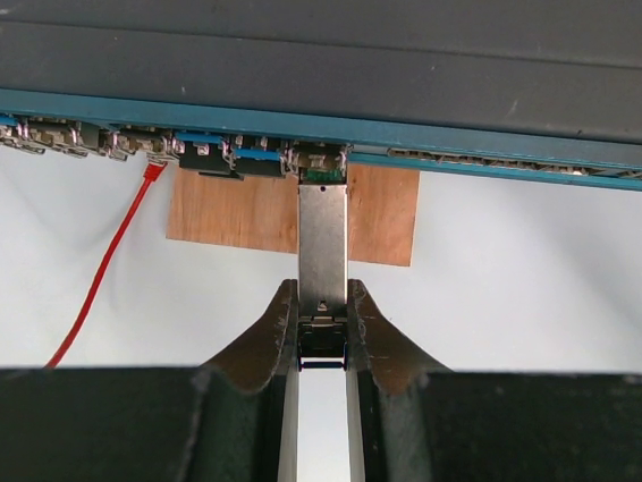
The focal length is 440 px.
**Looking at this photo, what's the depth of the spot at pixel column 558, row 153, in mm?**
93 millimetres

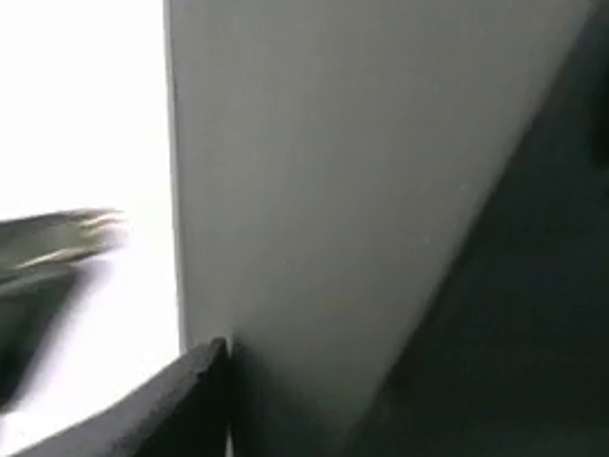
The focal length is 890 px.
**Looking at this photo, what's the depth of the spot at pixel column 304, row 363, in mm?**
108 millimetres

